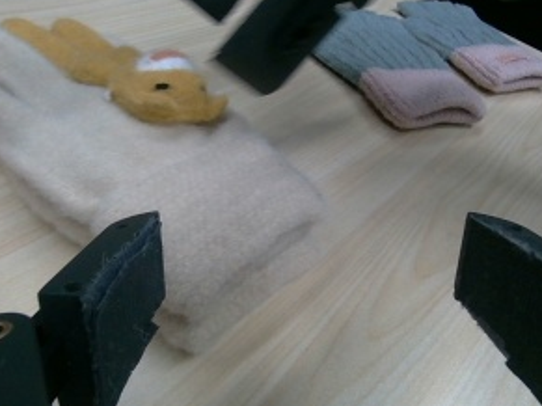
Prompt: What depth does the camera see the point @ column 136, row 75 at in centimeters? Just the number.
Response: 17.1

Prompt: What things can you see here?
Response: Cream gloves, tan animal decoration, grey-blue and pink gloves, wood-grain surface, black gripper parts

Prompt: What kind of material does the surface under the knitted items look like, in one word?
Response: Wood

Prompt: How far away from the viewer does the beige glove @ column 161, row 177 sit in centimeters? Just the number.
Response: 15.0

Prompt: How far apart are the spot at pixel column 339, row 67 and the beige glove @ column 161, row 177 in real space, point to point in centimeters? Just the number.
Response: 18.6

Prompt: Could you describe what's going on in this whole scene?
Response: Knitted gloves are lying on a pale wood-grain surface, with a fuzzy cream pair close by and a grey-blue pair with pink cuffs farther back. A tan animal figure decorates the cream pair. Black gripper parts poke into the view from the edges.

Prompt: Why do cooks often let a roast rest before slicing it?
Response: Resting helps the meat hold on to its juices when it's cut.

